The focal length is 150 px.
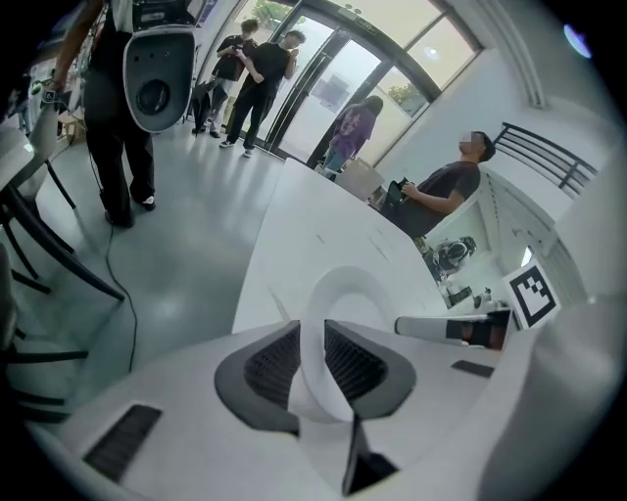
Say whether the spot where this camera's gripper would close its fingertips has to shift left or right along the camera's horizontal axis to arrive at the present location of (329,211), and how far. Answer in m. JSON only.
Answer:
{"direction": "right", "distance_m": 0.034}

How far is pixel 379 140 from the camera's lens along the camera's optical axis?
207.3cm

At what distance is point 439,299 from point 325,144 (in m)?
2.62

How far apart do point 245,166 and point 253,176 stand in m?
0.22

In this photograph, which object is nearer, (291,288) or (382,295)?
(291,288)

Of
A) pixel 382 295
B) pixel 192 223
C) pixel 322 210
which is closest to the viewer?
pixel 382 295

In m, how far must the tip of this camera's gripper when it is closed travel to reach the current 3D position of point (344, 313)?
0.09

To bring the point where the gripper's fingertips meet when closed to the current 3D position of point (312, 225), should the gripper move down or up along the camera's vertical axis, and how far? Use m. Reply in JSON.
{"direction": "up", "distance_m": 0.095}

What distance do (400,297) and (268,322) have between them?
28.4 centimetres

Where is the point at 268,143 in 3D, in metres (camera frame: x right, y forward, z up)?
(-0.731, 2.168, 1.813)

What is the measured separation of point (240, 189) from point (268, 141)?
139.2 centimetres

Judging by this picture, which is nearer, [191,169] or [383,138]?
[191,169]

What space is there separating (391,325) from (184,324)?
947 millimetres

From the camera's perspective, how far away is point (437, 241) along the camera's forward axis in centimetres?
319.1

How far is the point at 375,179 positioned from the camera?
1.61 metres

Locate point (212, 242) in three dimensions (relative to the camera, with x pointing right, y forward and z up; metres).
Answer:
(-0.726, 0.960, 0.047)

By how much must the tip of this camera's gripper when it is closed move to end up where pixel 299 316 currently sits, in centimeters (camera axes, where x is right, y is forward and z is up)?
(-2.1, 4.0, -2.0)

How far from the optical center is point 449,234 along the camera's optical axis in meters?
3.01

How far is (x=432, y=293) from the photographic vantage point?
435 millimetres

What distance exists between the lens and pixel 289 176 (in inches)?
13.35

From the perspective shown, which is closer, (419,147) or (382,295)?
(382,295)

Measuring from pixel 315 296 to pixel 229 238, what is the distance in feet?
3.62

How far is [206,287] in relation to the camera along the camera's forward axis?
78.1cm

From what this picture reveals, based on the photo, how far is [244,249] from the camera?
3.592 feet

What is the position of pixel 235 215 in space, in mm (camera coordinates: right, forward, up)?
(-675, 1213, 293)

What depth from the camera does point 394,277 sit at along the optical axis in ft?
1.07

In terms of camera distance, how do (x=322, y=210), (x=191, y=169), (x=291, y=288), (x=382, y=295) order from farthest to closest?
(x=191, y=169), (x=322, y=210), (x=382, y=295), (x=291, y=288)
